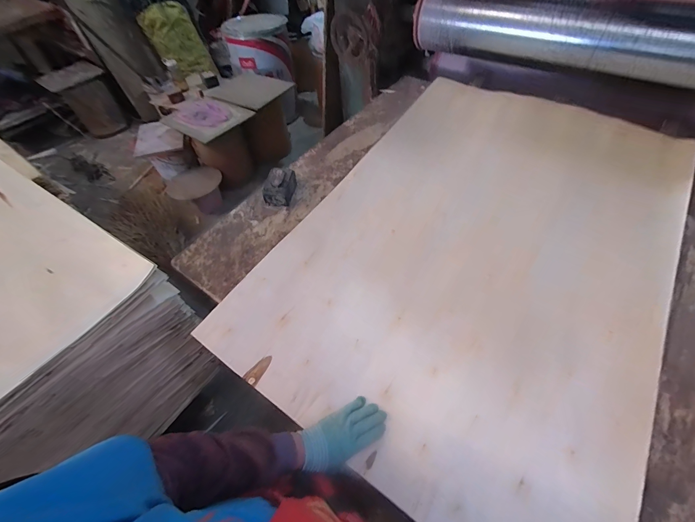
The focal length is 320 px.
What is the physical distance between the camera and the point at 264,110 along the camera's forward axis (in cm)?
202.8

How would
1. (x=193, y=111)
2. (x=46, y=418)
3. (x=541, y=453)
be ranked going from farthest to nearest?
(x=193, y=111)
(x=46, y=418)
(x=541, y=453)

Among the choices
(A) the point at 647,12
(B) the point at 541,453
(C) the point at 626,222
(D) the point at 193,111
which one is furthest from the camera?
(D) the point at 193,111

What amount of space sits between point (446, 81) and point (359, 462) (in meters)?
1.33

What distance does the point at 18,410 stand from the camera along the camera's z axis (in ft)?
2.22

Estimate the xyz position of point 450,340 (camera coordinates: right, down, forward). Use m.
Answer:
(0.222, 0.171, 0.686)

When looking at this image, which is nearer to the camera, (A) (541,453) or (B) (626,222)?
(A) (541,453)

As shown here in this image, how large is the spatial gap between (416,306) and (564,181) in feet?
2.00

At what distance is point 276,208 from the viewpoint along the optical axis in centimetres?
95.2

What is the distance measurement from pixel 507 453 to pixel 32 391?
38.50 inches

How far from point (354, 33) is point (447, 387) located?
126.1cm

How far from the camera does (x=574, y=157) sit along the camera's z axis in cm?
94.6

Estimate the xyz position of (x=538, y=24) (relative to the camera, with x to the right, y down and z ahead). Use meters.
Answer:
(0.622, -0.770, 1.032)

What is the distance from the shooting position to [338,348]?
2.233 ft

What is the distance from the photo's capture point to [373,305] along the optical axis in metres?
0.73

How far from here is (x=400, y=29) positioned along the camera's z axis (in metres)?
1.35

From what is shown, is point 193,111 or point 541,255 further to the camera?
point 193,111

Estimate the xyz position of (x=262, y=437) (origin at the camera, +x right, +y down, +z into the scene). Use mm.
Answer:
(-127, 263, 473)

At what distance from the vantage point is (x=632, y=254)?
0.76m

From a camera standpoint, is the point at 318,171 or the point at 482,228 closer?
the point at 482,228

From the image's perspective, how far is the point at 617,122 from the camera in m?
1.00

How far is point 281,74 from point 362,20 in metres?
1.53

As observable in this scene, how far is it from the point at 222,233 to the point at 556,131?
1.07m
